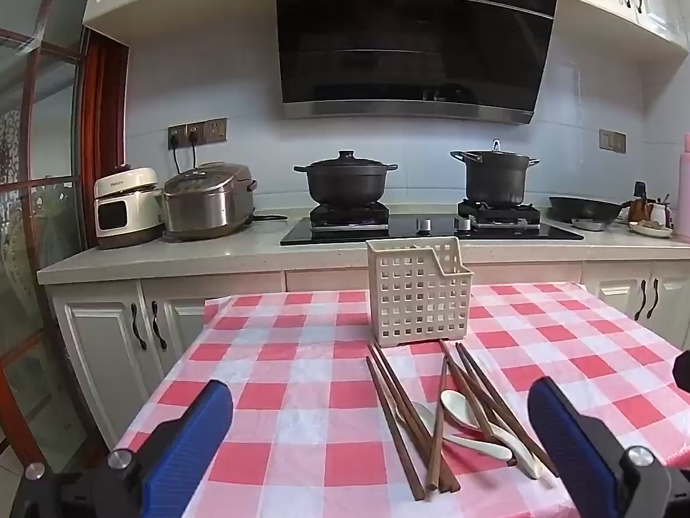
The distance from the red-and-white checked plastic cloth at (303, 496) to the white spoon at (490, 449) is 18 centimetres.
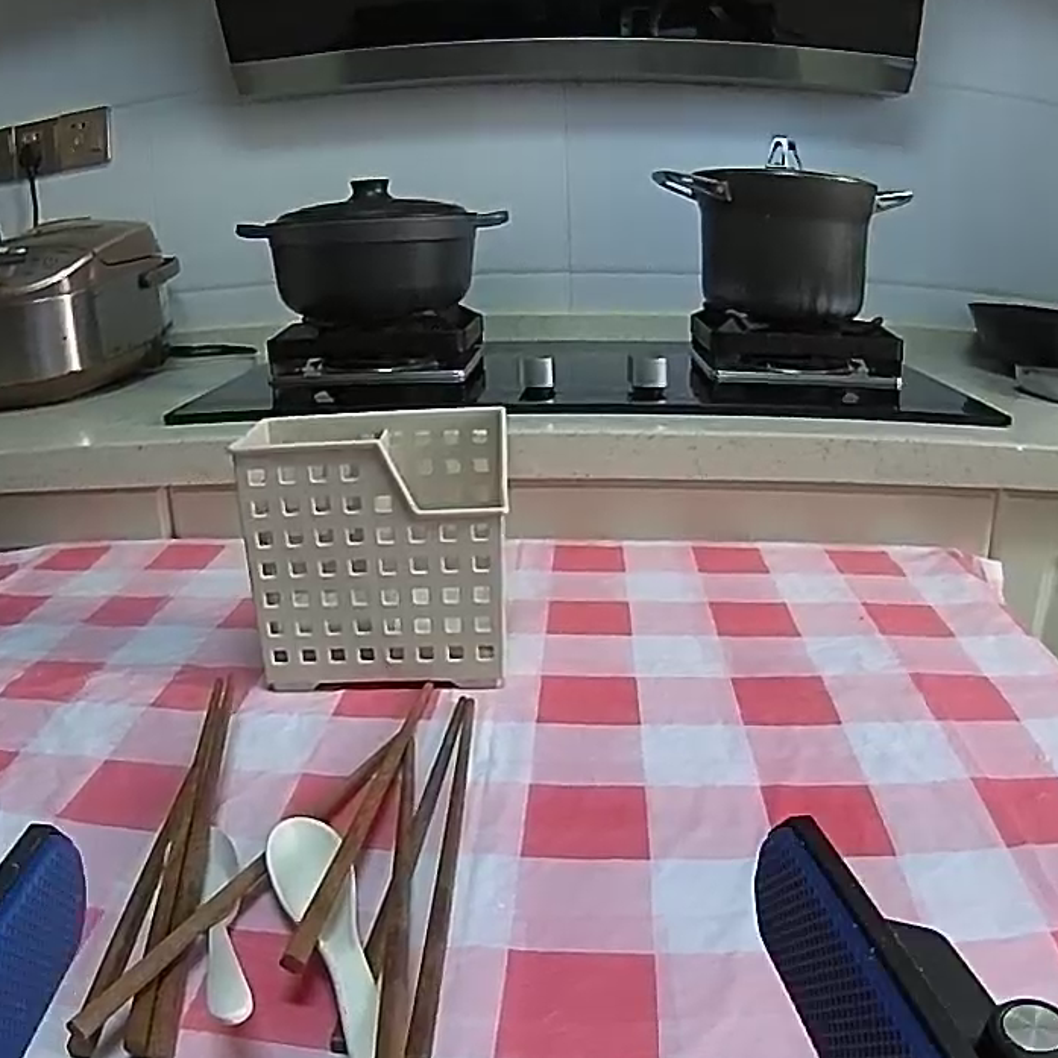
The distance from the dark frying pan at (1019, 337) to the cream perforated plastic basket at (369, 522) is 96 centimetres.
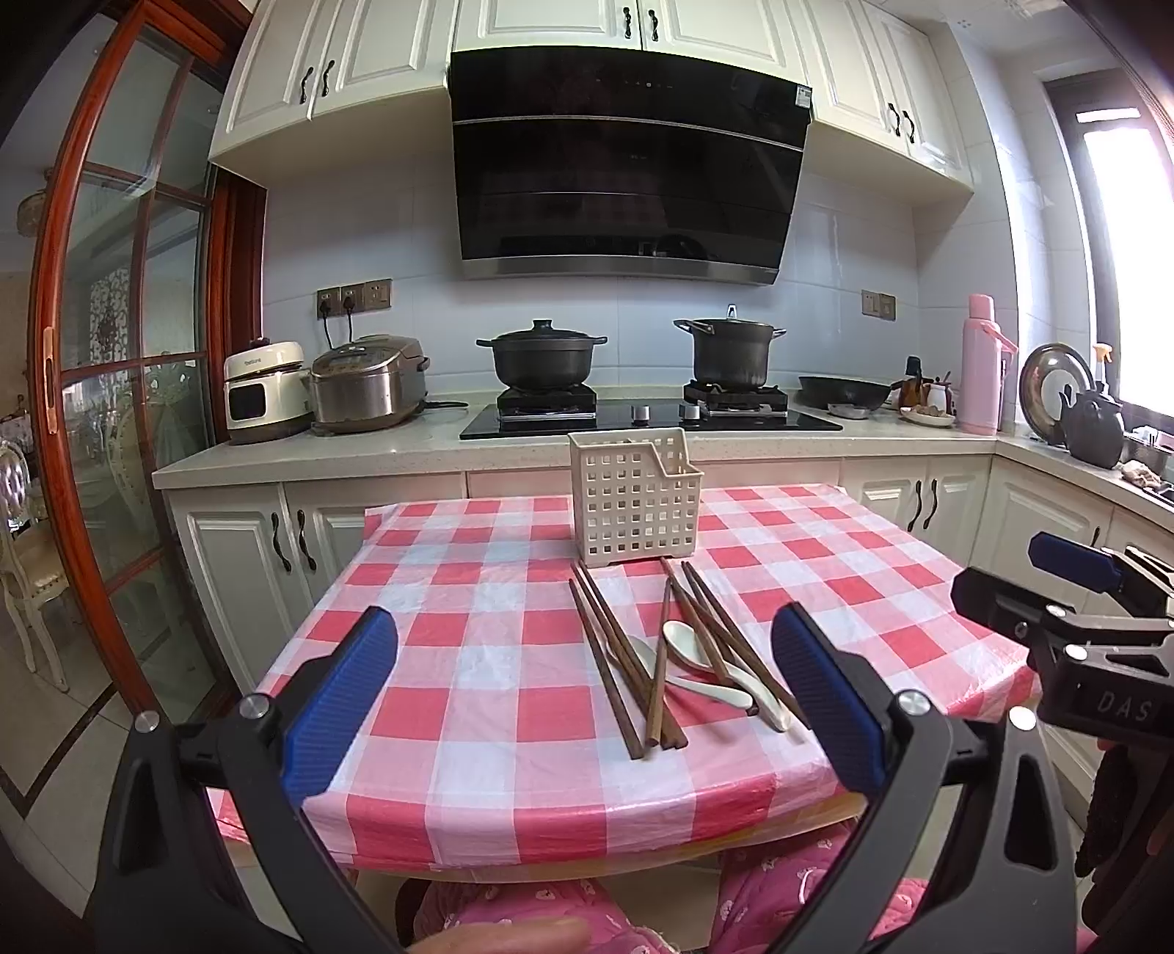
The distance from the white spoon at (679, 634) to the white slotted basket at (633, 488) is 19 centimetres.
